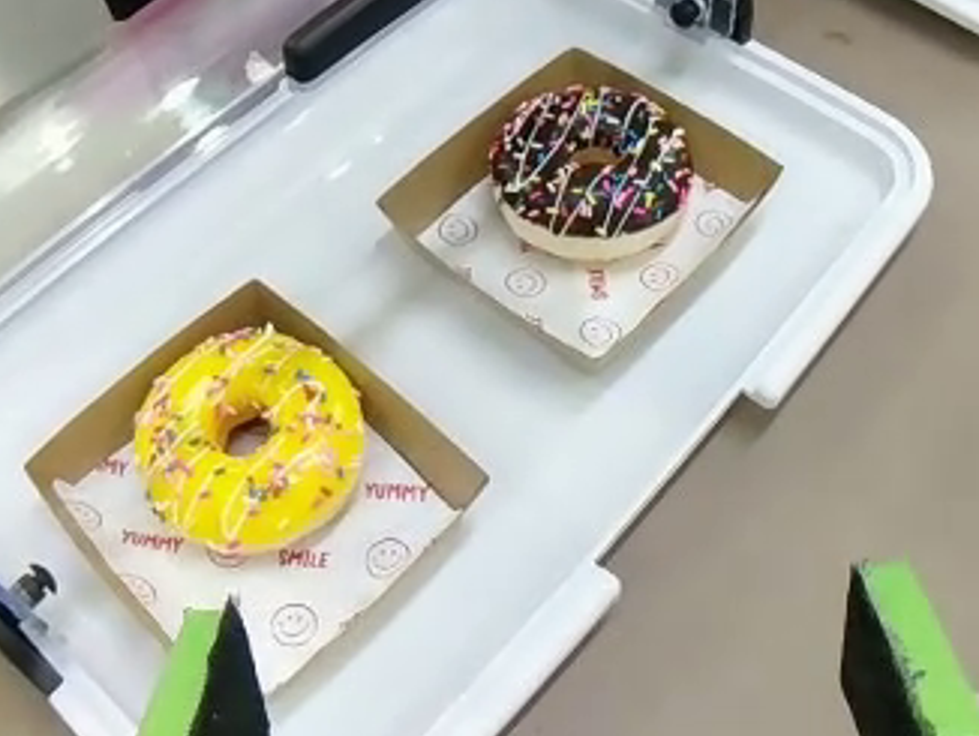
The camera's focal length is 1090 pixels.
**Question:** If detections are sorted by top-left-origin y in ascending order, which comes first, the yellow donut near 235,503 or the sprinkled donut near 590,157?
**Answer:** The sprinkled donut

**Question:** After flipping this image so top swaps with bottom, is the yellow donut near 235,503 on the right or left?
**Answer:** Left

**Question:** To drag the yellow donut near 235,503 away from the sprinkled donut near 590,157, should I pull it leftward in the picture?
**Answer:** Yes

